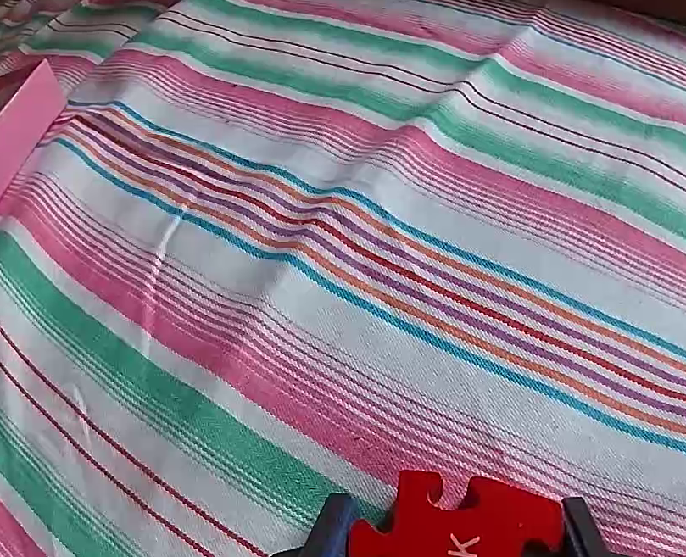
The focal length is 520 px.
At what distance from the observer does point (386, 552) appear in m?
0.097

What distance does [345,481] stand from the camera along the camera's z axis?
118 mm

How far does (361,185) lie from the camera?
0.169m

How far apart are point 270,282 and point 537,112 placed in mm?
124

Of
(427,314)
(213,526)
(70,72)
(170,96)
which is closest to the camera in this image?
(213,526)

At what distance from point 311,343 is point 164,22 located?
0.752 ft

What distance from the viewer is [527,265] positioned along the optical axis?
0.149m

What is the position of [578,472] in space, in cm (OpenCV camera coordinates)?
(5.7, 4.7, 11.1)

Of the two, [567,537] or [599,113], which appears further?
[599,113]

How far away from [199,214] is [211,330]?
48 millimetres

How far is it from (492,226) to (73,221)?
0.152 m

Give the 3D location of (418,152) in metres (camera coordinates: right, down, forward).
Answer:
(0.025, -0.045, 0.179)

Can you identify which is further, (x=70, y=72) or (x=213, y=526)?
(x=70, y=72)

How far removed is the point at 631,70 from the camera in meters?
0.209

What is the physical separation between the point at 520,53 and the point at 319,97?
0.311 feet

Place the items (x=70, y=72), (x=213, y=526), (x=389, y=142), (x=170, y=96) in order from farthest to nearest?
(x=70, y=72)
(x=170, y=96)
(x=389, y=142)
(x=213, y=526)

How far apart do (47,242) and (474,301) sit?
0.503 ft

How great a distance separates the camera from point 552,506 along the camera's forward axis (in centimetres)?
9.5

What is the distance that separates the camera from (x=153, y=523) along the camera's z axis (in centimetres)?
11.6

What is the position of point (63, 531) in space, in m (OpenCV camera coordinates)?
(-0.081, 0.063, 0.116)

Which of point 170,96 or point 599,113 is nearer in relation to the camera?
point 599,113

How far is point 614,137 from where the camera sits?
18.0 cm

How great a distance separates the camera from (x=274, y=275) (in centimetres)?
15.5
